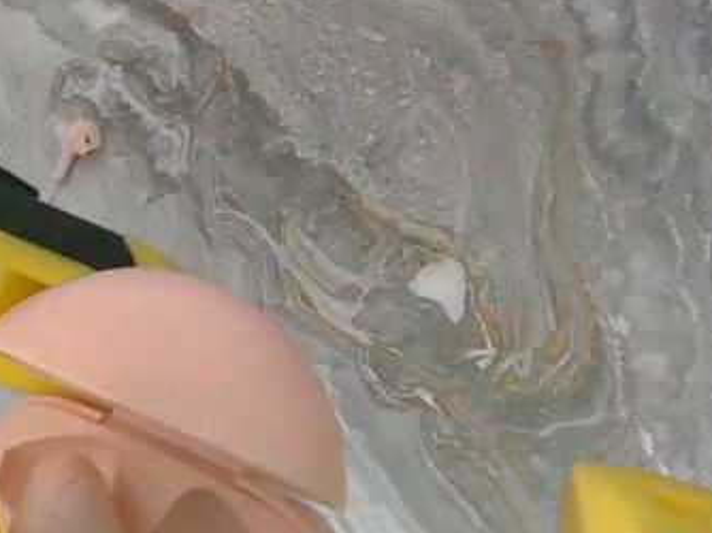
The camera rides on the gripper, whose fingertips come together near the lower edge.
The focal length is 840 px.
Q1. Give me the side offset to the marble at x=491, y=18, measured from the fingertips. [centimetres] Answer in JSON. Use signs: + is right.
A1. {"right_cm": 8.1}

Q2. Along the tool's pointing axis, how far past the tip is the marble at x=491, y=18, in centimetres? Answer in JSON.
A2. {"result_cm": 23.3}

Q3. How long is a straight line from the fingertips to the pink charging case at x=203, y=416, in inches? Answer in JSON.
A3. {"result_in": 0.7}

